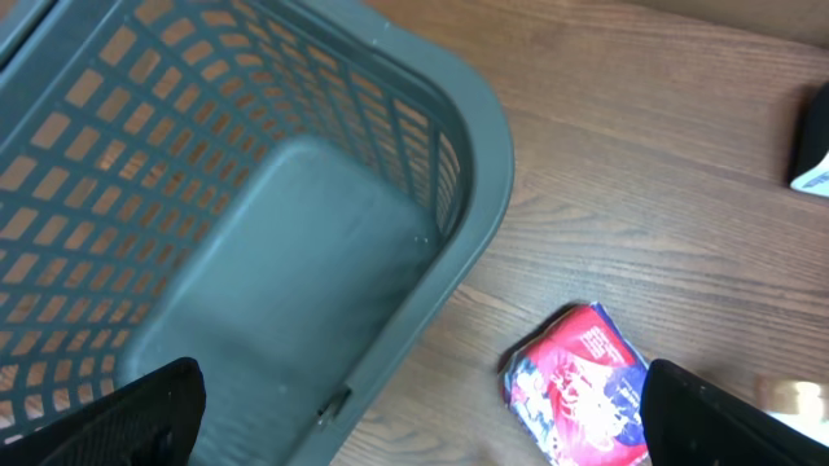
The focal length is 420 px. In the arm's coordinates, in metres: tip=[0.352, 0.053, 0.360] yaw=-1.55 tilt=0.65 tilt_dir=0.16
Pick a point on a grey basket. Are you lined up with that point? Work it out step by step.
Grey basket: pixel (191, 108)
Where the gripper would land if it went straight down: (448, 326)
Error right in the picture ≈ -0.217 m
Error up in the picture ≈ 0.186 m
Picture right, in the arm's axes = (cos(yaw), sin(yaw)) = (cos(-1.55), sin(-1.55)) = (0.021, -1.000)
Picture up, in the arm's axes = (-sin(yaw), cos(yaw)) = (1.000, 0.021)
Move = error right · picture right + error up · picture up = -0.217 · (0.021, -1.000) + 0.186 · (1.000, 0.021) = (0.181, 0.221) m
Goal = tip + move = (0.352, 0.053) + (0.181, 0.221) = (0.533, 0.274) m
Distance to move = √(0.181² + 0.221²) = 0.286 m
Lined up (within 0.02 m)? 0.286 ≥ 0.02, so no
